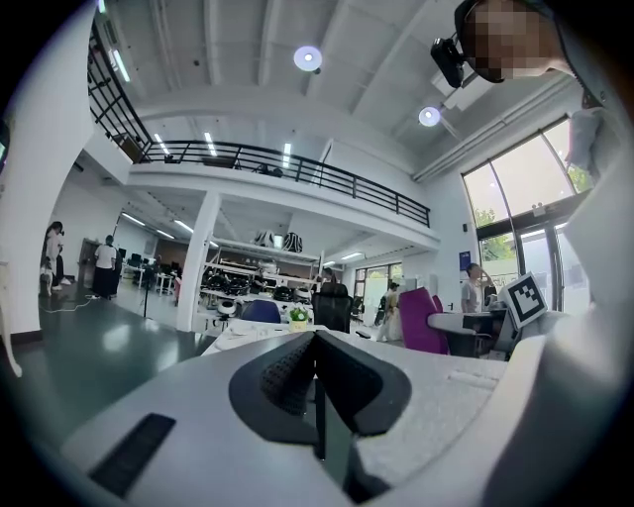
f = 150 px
[request] Is pixel [330, 123] further away from the camera than pixel [364, 257]?
[reply] no
[request] Give me the range from the camera to pixel [377, 239].
[reply] 3.89 metres
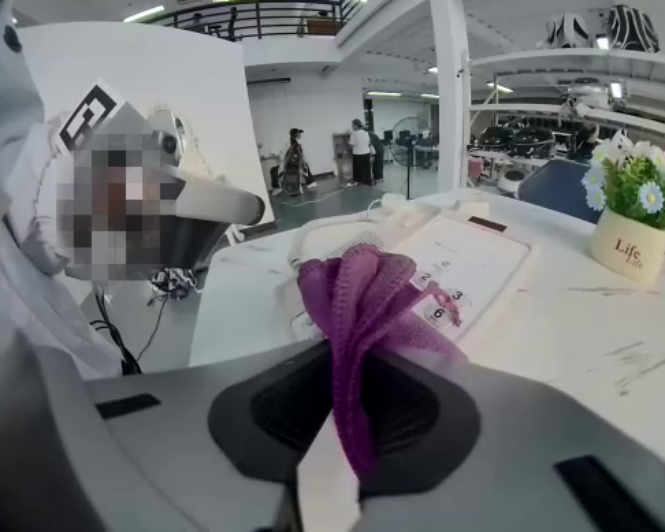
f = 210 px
[request] Is pixel [226, 330] further away from the camera than pixel [378, 121]?
[reply] no
[request] Give me the range from the camera to pixel [522, 286].
[reply] 0.18 metres
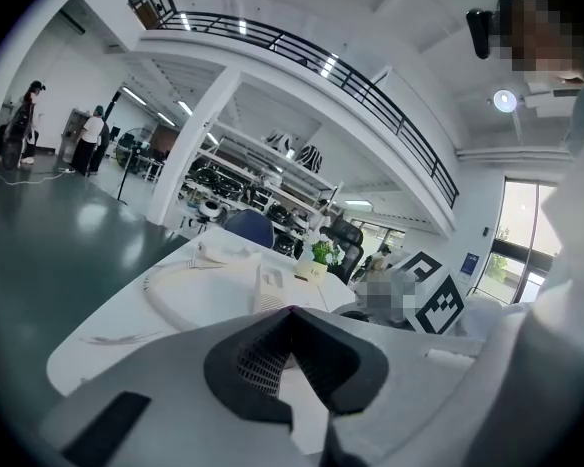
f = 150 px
[request] Is pixel [361, 101] further away from the camera than pixel [386, 290]?
[reply] yes
[request] Give me the range from the camera to pixel [319, 113].
[reply] 1.68 metres
